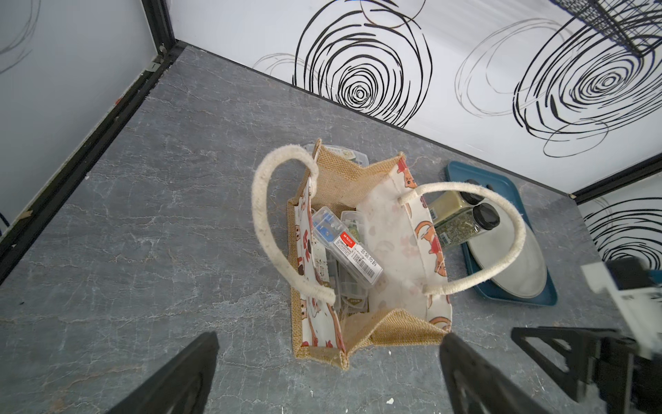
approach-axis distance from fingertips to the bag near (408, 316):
3.6 in
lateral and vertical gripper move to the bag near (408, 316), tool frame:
right by 3.0 in, down by 3.8 in
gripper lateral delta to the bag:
right by 3.0 in
